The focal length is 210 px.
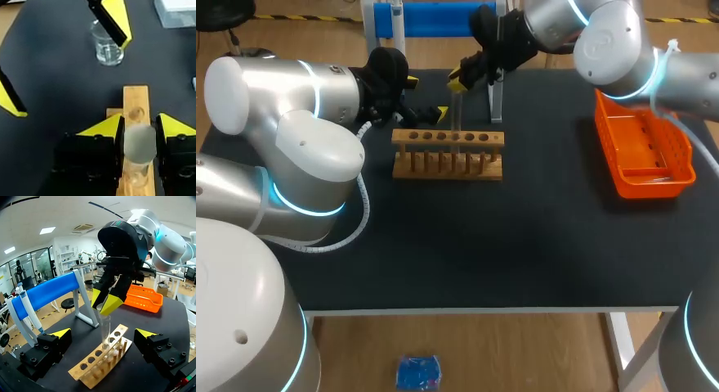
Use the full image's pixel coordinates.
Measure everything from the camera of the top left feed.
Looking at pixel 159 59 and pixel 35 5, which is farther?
pixel 35 5

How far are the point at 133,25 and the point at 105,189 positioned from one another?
483mm

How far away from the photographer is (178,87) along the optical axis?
0.384 meters

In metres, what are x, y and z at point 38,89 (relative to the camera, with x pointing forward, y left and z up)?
(0.424, 0.126, 0.013)

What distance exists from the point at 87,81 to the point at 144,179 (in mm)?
249

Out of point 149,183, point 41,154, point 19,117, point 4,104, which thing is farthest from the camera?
point 19,117

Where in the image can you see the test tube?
(139, 145)

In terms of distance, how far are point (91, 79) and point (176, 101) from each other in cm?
17.5

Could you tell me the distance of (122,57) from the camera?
0.435m

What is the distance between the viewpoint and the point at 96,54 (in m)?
0.430

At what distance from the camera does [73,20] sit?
0.537 m

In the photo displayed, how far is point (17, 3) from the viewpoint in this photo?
6.664ft

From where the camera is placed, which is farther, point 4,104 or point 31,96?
point 31,96

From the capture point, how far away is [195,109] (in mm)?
352

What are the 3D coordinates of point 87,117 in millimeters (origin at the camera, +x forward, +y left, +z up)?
(379, 20, -36)

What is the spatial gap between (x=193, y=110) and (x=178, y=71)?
0.096 m

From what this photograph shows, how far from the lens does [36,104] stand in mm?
405

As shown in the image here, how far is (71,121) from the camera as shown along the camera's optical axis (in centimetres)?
37.8
